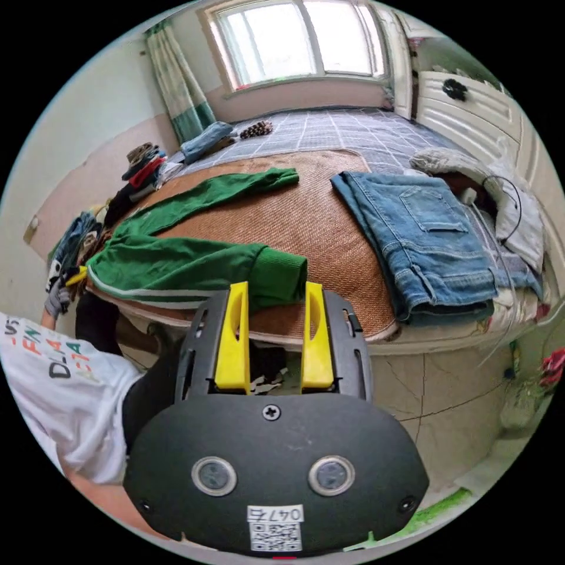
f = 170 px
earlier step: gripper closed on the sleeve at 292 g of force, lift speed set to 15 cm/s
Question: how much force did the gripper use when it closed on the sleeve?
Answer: 292 g

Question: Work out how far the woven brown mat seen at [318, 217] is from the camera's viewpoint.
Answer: The woven brown mat seen at [318, 217] sits 35 centimetres from the camera.

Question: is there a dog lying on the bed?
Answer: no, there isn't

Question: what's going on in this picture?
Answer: a black gripper with yellow fingers is in front of a bed with clothes laid out on it, while a person in a white printed top is off to the left.

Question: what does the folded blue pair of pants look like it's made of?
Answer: it looks like it's made of denim.

